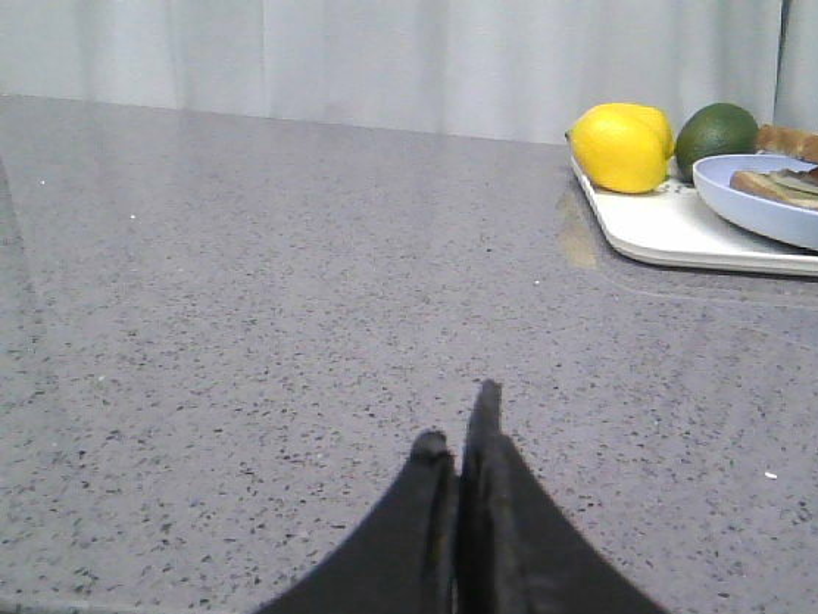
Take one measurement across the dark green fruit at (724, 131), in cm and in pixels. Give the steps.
Actual span ≈ 7.1 cm
Edges: (674, 155), (753, 118)
Span in pixels = √((753 − 674)² + (155 − 118)²) = 87 px
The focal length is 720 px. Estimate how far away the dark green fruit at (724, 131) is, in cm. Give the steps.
Distance = focal length × actual span / span in pixels = 720 × 7.1 / 87 = 58.8 cm
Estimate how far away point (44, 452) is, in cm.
23.9
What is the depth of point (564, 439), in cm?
26.9
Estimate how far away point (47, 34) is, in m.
0.730
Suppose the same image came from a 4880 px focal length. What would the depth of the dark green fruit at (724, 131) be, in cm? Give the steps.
Distance = focal length × actual span / span in pixels = 4880 × 7.1 / 87 = 398.3 cm
